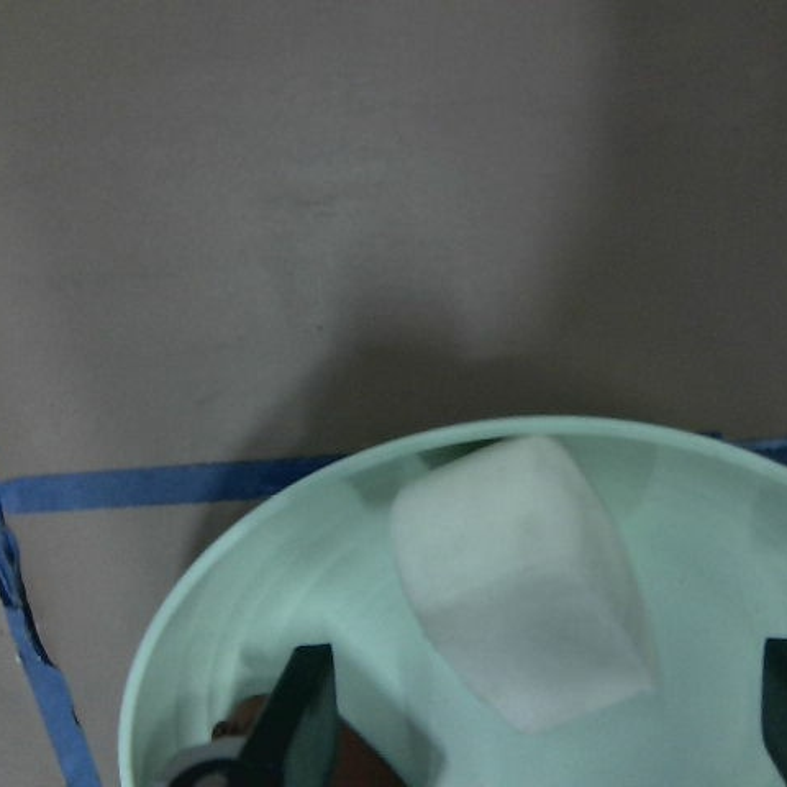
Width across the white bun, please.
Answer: 50 millimetres
